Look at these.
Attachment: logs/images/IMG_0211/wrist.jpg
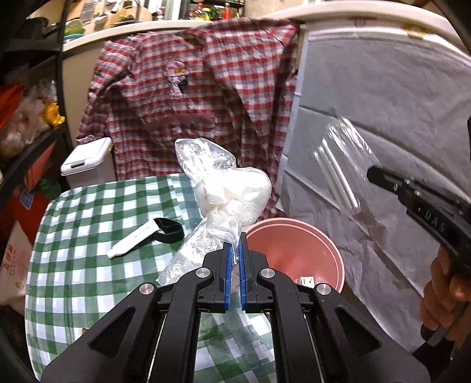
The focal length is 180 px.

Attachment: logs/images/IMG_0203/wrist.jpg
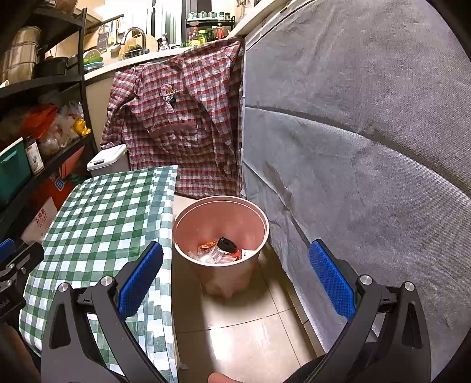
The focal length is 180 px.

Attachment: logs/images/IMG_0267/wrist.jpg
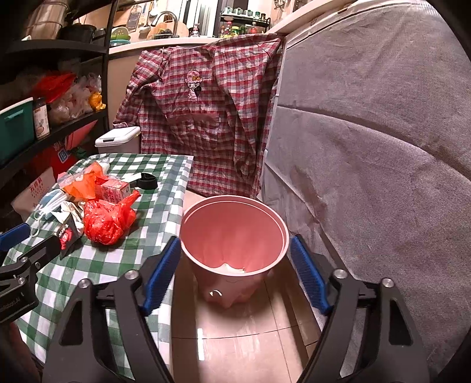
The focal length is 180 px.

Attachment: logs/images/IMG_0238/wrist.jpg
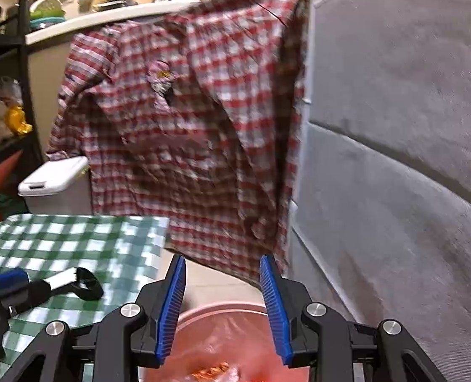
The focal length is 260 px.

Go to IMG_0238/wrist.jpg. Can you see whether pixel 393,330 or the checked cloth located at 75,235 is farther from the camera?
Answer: The checked cloth located at 75,235
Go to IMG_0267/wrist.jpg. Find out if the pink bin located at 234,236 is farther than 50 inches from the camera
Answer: No
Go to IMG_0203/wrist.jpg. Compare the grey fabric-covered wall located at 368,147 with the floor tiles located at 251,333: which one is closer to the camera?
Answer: The grey fabric-covered wall
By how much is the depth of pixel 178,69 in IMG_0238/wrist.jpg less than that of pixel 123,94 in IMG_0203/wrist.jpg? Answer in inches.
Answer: 4.5 inches
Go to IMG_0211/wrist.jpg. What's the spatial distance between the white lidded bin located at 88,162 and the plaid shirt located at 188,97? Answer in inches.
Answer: About 16.7 inches
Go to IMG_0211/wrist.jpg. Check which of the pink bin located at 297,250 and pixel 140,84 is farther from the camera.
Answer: Pixel 140,84
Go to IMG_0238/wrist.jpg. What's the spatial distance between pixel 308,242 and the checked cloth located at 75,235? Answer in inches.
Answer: About 17.7 inches
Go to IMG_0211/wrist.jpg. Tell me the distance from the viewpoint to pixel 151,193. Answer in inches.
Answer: About 16.3 inches
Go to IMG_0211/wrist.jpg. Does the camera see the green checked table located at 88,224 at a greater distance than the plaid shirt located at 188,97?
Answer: No
